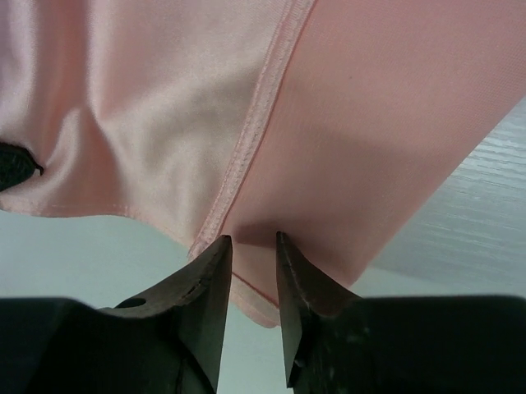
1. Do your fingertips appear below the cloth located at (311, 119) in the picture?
yes
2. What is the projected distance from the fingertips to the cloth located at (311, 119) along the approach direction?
approximately 1.8 cm
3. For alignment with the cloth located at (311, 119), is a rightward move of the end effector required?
yes
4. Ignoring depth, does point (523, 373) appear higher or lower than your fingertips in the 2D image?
lower
